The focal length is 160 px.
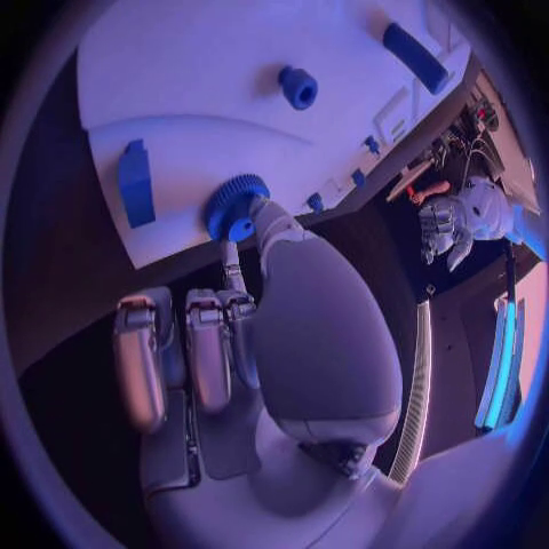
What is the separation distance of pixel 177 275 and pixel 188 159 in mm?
156

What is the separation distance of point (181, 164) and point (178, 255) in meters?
0.11

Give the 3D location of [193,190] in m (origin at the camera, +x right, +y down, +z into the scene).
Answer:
(-0.048, -0.042, 0.084)

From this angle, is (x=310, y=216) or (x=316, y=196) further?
(x=310, y=216)

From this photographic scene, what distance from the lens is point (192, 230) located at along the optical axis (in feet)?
0.40

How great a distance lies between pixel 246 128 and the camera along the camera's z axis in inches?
2.61

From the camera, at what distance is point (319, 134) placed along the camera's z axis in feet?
0.33

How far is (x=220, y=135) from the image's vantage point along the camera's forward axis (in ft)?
0.20

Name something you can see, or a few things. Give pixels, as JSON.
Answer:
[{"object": "blue block", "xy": [136, 182]}, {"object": "wheel", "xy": [233, 205]}, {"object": "short blue bush", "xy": [297, 88]}]

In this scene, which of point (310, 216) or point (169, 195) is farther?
point (310, 216)

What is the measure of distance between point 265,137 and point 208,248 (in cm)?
13.6

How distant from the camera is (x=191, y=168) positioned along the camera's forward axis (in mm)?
69

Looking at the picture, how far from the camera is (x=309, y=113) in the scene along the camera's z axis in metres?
0.08

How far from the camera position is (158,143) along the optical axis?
4.6 centimetres

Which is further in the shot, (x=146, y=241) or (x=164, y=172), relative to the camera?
(x=146, y=241)

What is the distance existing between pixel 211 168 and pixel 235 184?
0.02m

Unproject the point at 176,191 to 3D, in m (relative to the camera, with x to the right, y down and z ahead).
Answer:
(-0.055, -0.039, 0.076)

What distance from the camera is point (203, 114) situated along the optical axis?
4.7 cm
